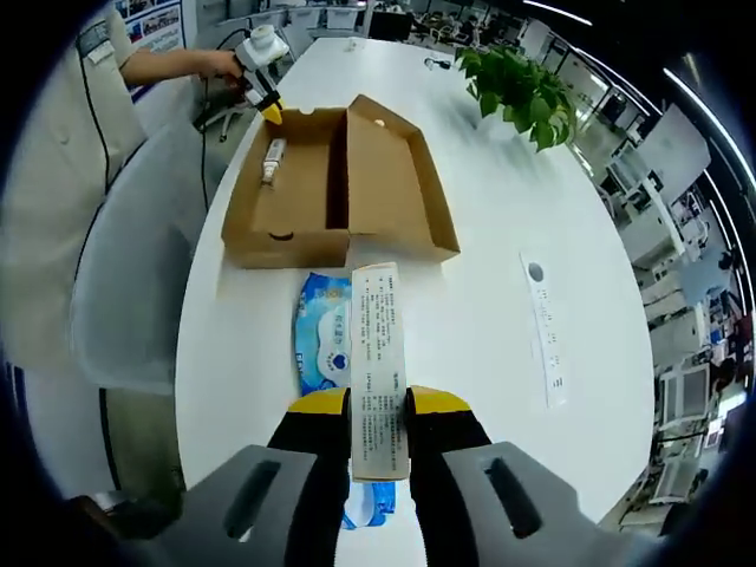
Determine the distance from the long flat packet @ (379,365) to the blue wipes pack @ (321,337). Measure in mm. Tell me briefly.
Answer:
Approximately 165 millimetres.
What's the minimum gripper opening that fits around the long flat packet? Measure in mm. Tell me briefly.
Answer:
The long flat packet: about 26 millimetres.
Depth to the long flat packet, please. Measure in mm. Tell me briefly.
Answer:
Depth: 115 millimetres.
